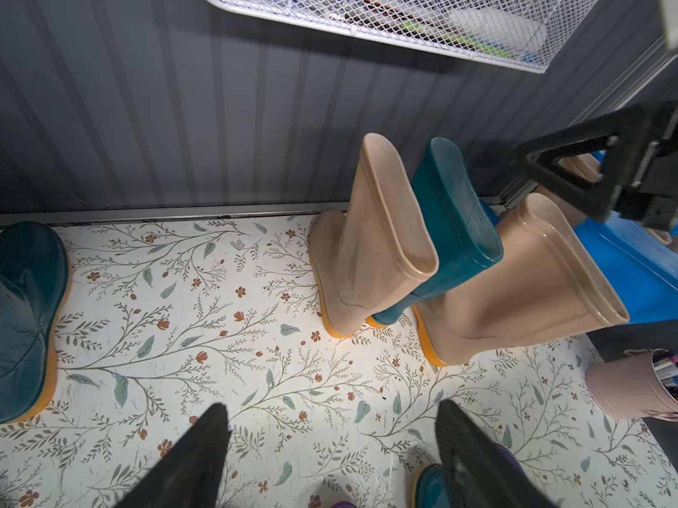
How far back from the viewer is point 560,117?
2.083 feet

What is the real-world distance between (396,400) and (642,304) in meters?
0.351

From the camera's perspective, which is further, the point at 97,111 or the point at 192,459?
the point at 97,111

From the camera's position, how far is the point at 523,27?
0.325 m

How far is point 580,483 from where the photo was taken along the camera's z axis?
18.56 inches

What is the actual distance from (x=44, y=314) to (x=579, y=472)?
80.5cm

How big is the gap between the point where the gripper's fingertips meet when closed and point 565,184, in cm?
21.5

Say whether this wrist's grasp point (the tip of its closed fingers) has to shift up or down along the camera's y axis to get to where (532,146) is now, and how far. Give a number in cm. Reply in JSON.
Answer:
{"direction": "up", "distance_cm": 12.6}

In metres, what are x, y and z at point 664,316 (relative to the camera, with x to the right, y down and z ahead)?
(0.421, 0.075, 0.382)

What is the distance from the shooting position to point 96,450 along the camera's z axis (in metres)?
0.322

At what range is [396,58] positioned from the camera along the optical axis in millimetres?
422

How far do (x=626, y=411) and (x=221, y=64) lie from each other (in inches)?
33.25

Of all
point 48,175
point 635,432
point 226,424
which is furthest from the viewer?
point 635,432

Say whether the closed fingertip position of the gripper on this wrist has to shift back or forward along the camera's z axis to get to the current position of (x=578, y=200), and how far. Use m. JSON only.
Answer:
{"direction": "forward", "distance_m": 0.101}

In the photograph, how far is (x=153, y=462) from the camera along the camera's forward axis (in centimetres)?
33.1

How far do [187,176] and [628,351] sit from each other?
0.861 m

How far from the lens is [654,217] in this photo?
18.1cm

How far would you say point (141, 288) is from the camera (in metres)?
0.423

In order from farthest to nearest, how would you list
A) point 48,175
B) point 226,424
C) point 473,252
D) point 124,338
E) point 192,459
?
point 48,175 > point 124,338 > point 473,252 > point 226,424 > point 192,459

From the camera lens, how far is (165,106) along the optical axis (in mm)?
381

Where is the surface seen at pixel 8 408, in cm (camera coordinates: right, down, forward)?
(-33.8, 14.8, 28.0)

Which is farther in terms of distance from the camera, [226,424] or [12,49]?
[12,49]

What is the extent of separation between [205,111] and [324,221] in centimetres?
24.9

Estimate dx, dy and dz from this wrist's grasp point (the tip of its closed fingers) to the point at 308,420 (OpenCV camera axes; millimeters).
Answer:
(-41, 170, 306)

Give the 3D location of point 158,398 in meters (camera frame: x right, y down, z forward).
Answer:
(-0.235, 0.176, 0.363)

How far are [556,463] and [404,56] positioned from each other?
649 mm
